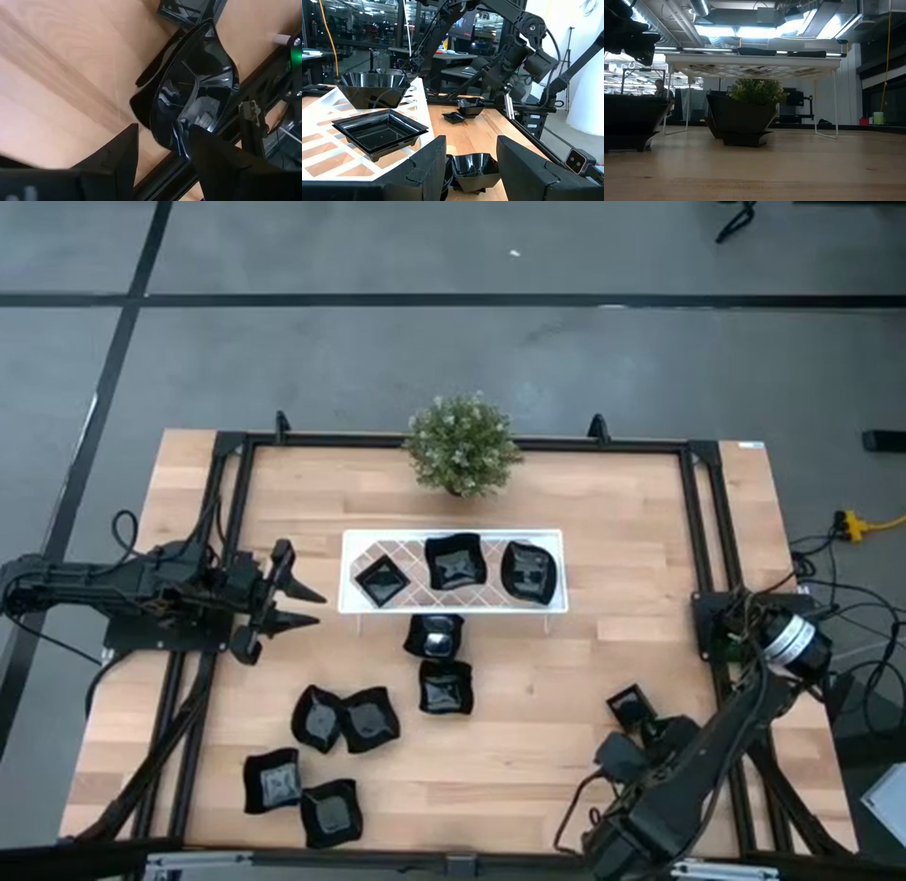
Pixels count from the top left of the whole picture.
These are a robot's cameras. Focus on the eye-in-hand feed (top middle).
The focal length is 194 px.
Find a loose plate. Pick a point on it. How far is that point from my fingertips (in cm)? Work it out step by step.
Where the fingertips would meet: pixel (472, 143), depth ~ 11.0 cm
Loose plate: pixel (474, 170), depth ~ 34.2 cm
Ahead = object depth - fingertip depth = 34.2 - 11.0 = 23.2 cm
Right of the fingertips ~ 2.6 cm
Down from the fingertips ~ 8.9 cm
Total distance = sqrt(ahead**2 + right**2 + down**2) = sqrt(23.2**2 + 2.6**2 + 8.9**2) = 25.0 cm
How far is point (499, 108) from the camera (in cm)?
82.7
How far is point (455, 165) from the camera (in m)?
0.33
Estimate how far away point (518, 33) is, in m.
0.52
